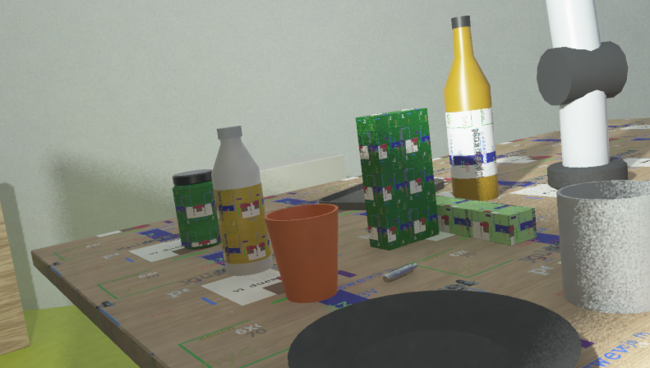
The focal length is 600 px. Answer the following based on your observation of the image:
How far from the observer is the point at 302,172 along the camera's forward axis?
8.051 feet

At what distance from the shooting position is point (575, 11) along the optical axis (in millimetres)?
962

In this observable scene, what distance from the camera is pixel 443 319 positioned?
0.503m

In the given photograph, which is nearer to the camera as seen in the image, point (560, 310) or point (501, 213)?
point (560, 310)

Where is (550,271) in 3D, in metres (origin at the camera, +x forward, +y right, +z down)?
(0.614, 0.230, 0.089)

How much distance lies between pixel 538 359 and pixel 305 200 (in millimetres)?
827

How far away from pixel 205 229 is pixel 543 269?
1.595 feet

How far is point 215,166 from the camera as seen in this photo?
728 mm

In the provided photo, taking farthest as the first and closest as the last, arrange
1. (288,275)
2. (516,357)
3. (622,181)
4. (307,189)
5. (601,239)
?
(307,189) → (288,275) → (622,181) → (601,239) → (516,357)

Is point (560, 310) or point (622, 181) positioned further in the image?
point (622, 181)

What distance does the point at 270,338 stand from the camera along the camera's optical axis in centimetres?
53.1

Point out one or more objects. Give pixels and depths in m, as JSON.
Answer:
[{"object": "bottle", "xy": [240, 206], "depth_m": 0.720}, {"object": "plug", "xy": [399, 273], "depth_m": 0.645}, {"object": "mug", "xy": [613, 246], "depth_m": 0.486}]

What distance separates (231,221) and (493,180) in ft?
1.569

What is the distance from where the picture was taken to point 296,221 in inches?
23.00

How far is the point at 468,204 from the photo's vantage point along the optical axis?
0.802 metres

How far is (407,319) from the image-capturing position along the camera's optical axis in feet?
1.672

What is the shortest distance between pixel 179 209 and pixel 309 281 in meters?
0.358

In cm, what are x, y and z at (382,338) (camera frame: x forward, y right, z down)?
(49.1, 4.7, 12.6)
